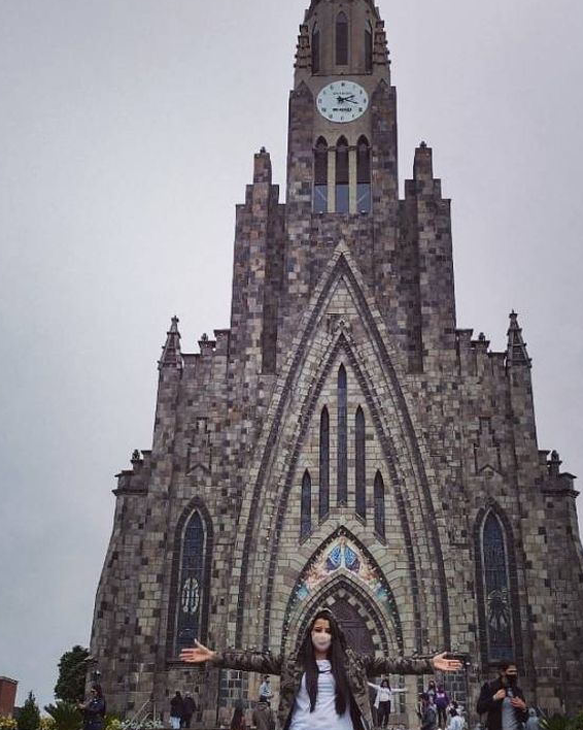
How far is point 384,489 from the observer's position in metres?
32.1

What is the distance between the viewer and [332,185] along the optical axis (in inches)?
1482

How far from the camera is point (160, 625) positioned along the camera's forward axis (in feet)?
102

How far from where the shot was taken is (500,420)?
1306 inches

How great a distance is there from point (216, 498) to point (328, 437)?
4774 mm

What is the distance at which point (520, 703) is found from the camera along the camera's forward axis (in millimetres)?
8955

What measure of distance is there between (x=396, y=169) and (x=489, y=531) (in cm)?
1574

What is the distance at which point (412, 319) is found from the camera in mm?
35367

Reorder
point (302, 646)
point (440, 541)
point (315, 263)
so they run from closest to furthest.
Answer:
point (302, 646) → point (440, 541) → point (315, 263)

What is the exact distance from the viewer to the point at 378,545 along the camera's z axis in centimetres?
3120

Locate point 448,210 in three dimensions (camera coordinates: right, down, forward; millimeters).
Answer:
(6628, -6499, 36390)

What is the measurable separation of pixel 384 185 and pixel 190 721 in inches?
878

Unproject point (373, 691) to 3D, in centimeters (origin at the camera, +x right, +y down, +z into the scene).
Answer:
(256, 1016, 2723)

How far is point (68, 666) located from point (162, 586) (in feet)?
90.1

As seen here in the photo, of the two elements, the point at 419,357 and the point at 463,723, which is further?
the point at 419,357

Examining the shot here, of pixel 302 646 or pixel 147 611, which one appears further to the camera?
pixel 147 611

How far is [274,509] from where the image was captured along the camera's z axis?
104 feet

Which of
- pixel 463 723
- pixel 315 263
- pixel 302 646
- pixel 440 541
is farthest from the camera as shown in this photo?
pixel 315 263

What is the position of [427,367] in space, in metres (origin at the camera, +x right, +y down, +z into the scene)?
(5.28, 0.09, 33.50)

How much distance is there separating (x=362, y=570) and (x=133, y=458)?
9.85m

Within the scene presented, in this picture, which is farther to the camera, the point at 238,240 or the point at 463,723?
the point at 238,240

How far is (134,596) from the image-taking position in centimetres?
3150

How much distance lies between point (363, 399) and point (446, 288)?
19.3ft
